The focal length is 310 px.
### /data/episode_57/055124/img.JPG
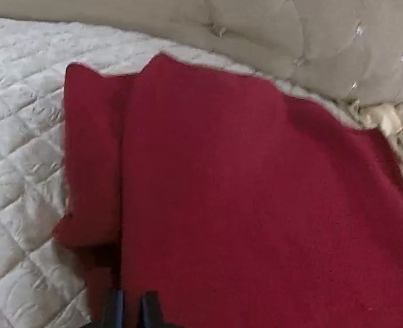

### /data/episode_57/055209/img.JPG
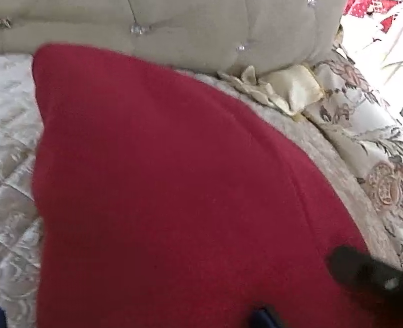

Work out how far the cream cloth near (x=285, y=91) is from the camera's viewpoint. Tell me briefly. Depth: 17.8 in.
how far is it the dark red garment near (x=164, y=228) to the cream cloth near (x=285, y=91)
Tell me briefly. approx 15.8 in
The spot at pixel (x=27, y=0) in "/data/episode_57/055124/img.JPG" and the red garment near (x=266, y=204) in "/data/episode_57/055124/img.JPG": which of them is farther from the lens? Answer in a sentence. That's the spot at pixel (x=27, y=0) in "/data/episode_57/055124/img.JPG".
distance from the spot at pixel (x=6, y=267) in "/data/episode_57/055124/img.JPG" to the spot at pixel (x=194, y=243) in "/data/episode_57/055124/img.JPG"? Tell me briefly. 4.0 in
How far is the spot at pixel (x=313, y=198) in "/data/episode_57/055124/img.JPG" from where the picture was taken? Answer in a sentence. That's 9.4 in.
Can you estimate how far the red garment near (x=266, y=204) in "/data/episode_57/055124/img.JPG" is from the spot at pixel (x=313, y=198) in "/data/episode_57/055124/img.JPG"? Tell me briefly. Looks like 2.3 in.
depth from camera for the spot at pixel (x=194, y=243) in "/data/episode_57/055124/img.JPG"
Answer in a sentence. The camera is 6.0 in from the spot at pixel (x=194, y=243) in "/data/episode_57/055124/img.JPG".
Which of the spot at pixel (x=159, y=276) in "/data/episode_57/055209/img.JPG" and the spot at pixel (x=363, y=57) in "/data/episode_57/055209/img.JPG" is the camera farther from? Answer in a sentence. The more distant is the spot at pixel (x=363, y=57) in "/data/episode_57/055209/img.JPG".
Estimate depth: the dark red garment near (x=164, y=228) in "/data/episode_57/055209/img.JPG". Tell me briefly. 4.1 in.
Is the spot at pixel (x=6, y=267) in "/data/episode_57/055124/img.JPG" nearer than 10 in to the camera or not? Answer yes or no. yes
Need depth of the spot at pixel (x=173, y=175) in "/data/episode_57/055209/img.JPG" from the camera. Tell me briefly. Roughly 4.7 in from the viewpoint.
